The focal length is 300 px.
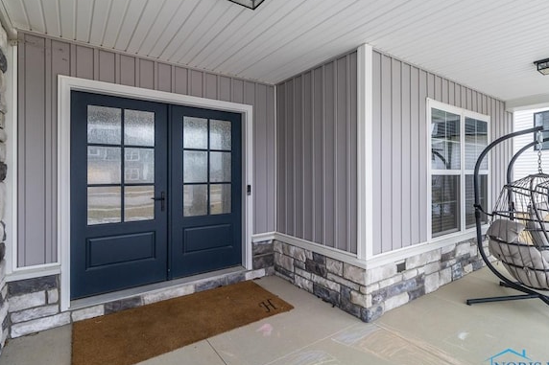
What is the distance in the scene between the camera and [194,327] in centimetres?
263

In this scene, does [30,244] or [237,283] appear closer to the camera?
[30,244]

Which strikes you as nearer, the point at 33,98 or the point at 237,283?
the point at 33,98

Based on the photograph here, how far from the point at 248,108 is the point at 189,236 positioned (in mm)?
1756

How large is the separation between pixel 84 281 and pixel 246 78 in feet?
9.45

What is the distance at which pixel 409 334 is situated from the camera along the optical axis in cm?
243

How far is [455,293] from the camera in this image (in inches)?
129

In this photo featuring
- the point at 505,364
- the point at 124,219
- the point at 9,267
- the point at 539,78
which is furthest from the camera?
the point at 539,78

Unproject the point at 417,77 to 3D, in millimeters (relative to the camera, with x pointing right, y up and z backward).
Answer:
(1620, 1195, -3327)

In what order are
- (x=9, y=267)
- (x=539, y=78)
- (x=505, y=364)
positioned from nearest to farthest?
1. (x=505, y=364)
2. (x=9, y=267)
3. (x=539, y=78)

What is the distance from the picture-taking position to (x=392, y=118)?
9.93 ft

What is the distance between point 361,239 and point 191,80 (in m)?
2.58

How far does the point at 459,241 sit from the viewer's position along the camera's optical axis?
3.80 metres

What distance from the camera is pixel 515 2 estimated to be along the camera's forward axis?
2.13 m

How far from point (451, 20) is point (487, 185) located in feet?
10.2

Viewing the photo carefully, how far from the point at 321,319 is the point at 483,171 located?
137 inches

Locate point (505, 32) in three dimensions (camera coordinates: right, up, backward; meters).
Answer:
(2.04, 1.33, -2.57)

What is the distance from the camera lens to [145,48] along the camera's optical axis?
9.72 ft

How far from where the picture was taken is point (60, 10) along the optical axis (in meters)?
2.33

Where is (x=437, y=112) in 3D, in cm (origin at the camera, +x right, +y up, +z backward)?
(200, 86, -359)

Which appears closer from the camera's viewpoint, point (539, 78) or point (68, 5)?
point (68, 5)

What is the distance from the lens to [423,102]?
3.38 metres

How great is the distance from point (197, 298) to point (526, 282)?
3303mm
